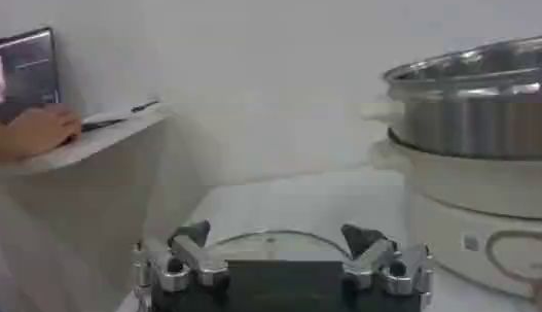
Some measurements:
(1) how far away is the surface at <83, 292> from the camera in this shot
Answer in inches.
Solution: 40.4 in.
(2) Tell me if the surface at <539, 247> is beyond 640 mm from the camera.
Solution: No.
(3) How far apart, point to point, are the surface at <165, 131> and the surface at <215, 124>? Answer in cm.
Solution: 12.9 cm.
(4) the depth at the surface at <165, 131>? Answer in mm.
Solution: 813 mm.
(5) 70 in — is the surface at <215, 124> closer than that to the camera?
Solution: Yes.
